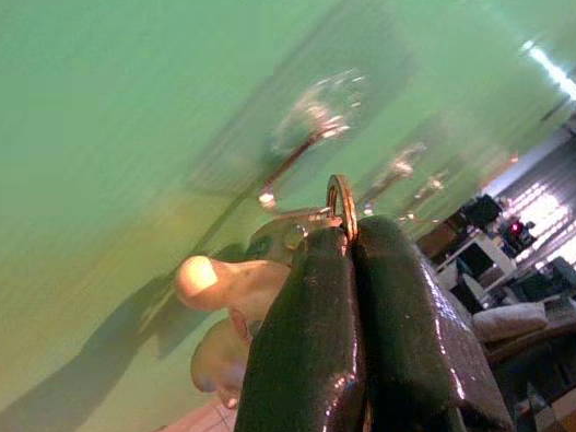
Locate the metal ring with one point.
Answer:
(341, 206)

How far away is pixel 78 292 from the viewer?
11.1 centimetres

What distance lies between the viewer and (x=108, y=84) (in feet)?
0.236

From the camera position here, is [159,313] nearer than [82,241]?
No

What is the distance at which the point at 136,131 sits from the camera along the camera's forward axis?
0.267 ft

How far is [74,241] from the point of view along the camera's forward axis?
94 millimetres

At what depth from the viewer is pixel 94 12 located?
6.3cm

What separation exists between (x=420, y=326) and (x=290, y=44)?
2.27 inches

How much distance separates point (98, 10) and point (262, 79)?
35 mm

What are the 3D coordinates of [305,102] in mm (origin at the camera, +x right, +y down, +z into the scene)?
(4, -27, 106)

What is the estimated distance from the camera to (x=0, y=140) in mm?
69

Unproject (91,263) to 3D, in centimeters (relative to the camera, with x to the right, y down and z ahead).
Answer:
(-4.5, 1.1, 10.4)

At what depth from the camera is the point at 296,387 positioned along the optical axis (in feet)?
0.198

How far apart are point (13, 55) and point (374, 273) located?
6.3cm

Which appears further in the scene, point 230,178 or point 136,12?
point 230,178

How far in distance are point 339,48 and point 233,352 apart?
0.077 m

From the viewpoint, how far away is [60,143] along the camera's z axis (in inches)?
2.95

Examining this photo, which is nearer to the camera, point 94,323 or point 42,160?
point 42,160
